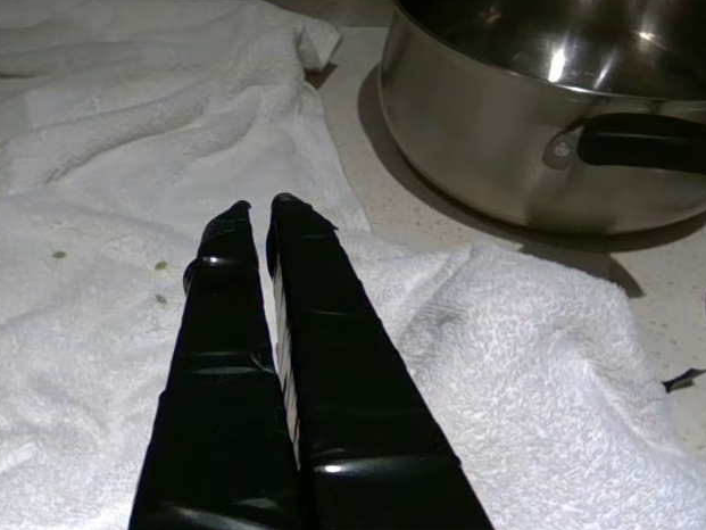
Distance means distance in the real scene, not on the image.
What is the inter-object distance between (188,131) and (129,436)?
24.7cm

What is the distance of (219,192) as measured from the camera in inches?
18.78

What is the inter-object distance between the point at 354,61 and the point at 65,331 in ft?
1.146

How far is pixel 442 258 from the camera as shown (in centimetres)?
39.1

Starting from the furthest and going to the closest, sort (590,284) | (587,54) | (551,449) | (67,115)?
(587,54), (67,115), (590,284), (551,449)

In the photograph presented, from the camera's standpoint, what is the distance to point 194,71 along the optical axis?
1.802ft

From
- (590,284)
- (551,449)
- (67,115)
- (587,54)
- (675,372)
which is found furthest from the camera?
(587,54)

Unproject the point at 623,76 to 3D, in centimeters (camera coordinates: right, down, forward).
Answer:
(18.5, -13.3, 56.6)

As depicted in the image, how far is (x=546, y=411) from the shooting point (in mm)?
314

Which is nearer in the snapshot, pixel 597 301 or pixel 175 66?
pixel 597 301

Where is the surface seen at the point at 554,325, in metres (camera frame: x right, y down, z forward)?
(0.081, 0.026, 0.332)

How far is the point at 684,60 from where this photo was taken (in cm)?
55.8

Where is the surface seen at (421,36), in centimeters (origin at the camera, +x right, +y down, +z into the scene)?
(3.7, -13.3, 44.5)

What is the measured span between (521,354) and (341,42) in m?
0.370

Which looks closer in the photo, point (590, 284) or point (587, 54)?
point (590, 284)

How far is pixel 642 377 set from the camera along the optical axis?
0.344 meters

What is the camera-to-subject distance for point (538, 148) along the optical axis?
17.16 inches

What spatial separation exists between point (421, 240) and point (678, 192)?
141 mm

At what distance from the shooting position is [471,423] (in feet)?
1.003

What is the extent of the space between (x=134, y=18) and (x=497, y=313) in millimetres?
425

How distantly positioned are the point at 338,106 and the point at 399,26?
11.5 centimetres

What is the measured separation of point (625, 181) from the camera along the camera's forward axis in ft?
1.443

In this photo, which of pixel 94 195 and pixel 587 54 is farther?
pixel 587 54
